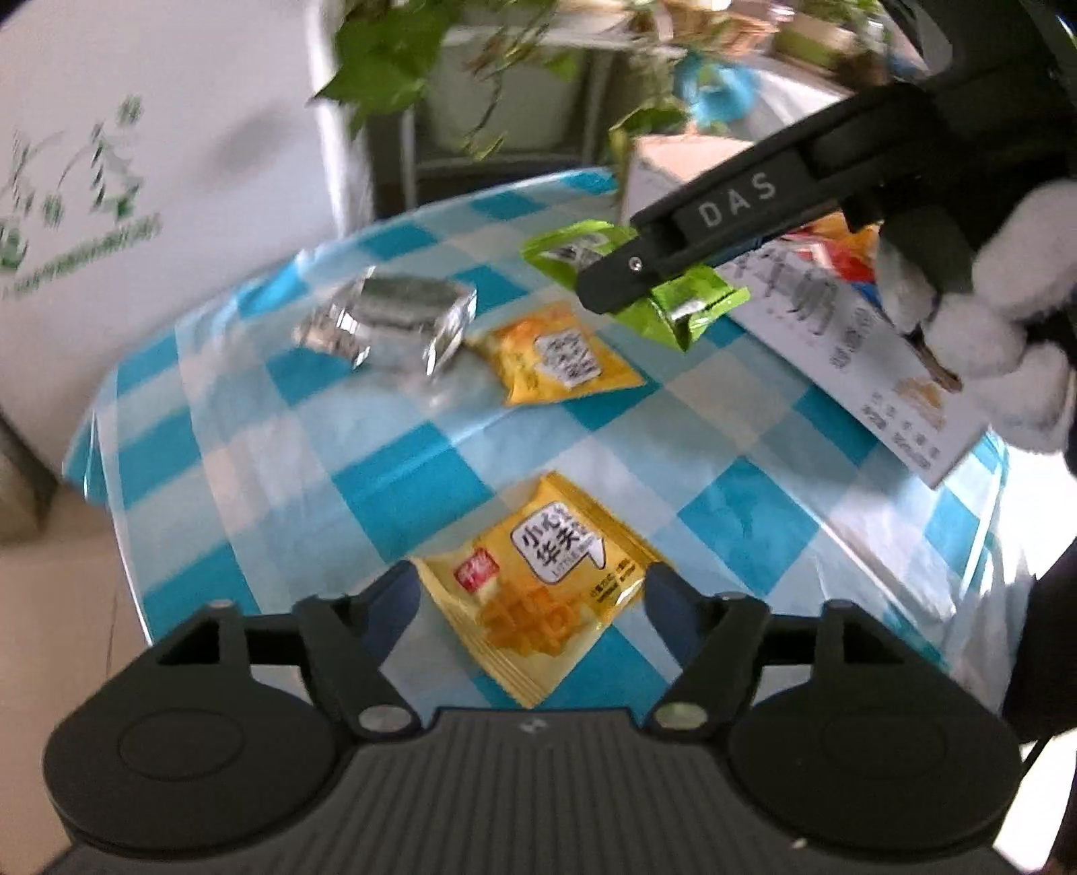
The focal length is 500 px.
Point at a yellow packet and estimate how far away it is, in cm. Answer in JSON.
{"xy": [532, 590], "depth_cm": 17.3}
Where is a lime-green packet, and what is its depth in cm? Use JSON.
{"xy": [686, 305], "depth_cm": 17.4}
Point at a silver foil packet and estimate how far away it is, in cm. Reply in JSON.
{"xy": [394, 320], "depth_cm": 24.4}
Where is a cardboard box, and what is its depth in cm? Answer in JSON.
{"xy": [802, 311], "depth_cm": 24.9}
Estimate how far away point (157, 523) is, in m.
0.194
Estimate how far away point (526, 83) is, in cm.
50.8
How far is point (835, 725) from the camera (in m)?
0.051
